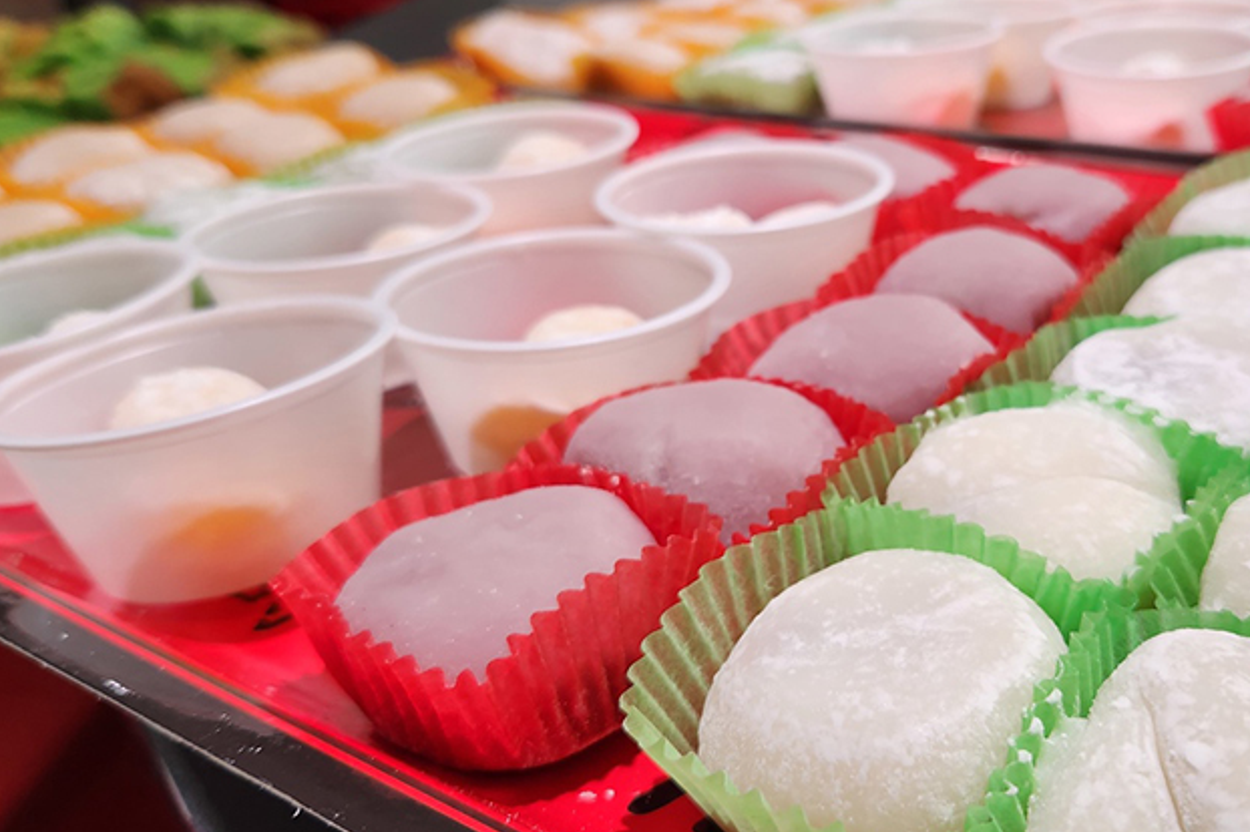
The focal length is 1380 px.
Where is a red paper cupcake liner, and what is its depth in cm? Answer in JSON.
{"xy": [535, 662], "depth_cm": 18.3}
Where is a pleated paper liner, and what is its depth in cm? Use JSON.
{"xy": [714, 642], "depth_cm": 19.1}
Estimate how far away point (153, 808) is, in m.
0.221
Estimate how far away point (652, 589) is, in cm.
19.6
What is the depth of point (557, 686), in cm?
18.7
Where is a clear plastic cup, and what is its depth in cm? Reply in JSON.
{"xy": [207, 459], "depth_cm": 22.2}
